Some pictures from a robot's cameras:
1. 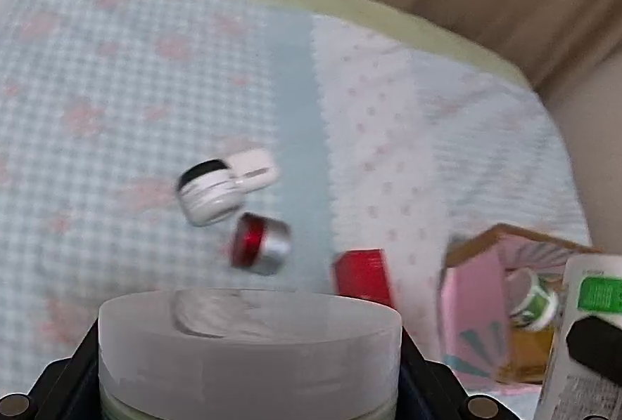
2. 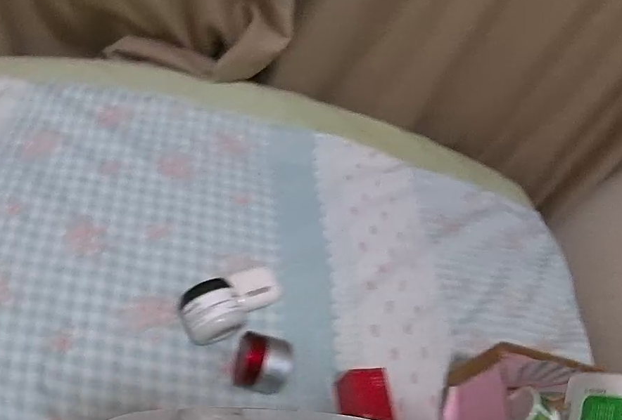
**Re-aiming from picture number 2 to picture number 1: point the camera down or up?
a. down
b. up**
a

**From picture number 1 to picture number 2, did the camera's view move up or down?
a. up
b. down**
a

